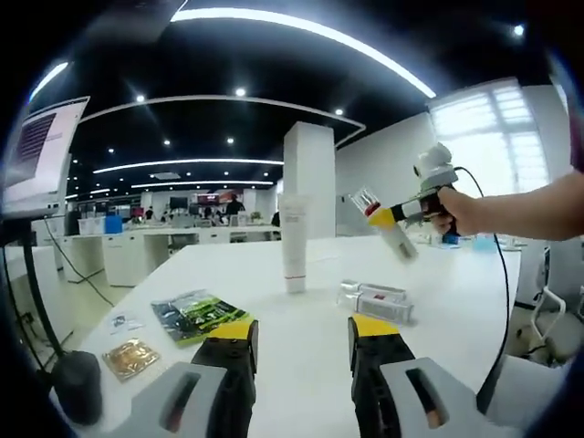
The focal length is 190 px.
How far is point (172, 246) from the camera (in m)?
2.838
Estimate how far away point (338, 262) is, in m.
0.608
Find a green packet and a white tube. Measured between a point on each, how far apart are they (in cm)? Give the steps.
Green packet: pixel (187, 317), depth ≈ 22.7 cm
White tube: pixel (293, 204), depth ≈ 34.6 cm
Offset across the image ≈ 23.0 cm
Depth offset = 34.6 - 22.7 = 11.9 cm
Total distance = √(offset across the image² + depth offset²) = √(23.0² + 11.9²) = 25.9 cm
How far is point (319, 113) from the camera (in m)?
2.673
